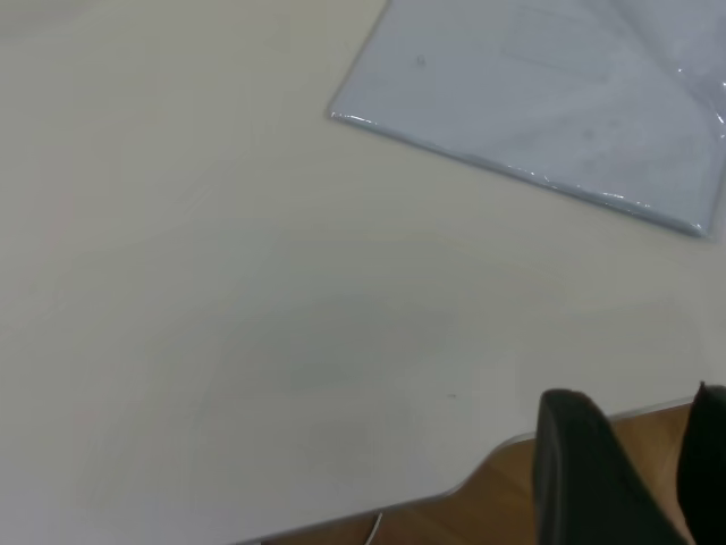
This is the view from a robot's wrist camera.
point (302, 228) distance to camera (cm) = 54
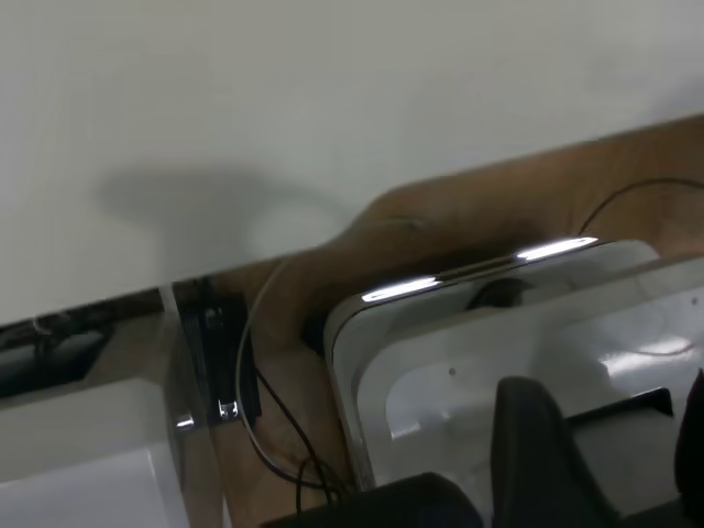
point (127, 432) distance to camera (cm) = 79
